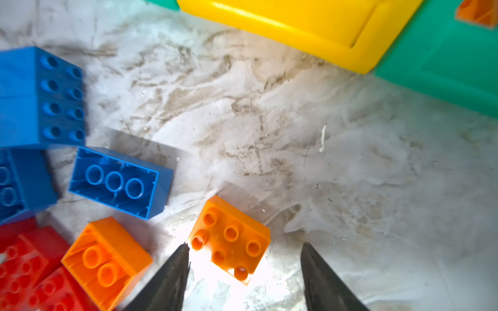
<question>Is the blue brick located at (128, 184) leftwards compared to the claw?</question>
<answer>yes</answer>
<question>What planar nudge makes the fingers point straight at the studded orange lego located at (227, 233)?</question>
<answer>Adjust 0.012 m left and 0.000 m up.</answer>
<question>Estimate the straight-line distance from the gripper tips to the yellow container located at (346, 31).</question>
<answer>Around 0.120 m, I'd say.</answer>
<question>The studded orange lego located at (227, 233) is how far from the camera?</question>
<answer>0.106 m or so.</answer>
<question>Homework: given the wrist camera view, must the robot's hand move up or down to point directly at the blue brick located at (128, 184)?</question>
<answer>Up in the wrist-cam view.</answer>
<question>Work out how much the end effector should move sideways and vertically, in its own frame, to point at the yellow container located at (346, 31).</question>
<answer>Move 0.050 m right and 0.100 m up.</answer>
